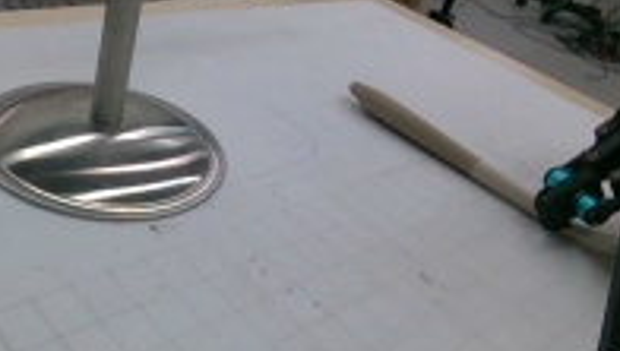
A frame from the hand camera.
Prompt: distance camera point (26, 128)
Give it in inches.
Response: 14.8in

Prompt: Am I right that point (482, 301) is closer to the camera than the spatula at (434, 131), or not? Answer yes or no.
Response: yes

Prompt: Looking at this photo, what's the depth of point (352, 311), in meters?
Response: 0.338m

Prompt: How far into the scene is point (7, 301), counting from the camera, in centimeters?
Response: 27.3cm

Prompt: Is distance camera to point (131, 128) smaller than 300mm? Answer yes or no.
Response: no

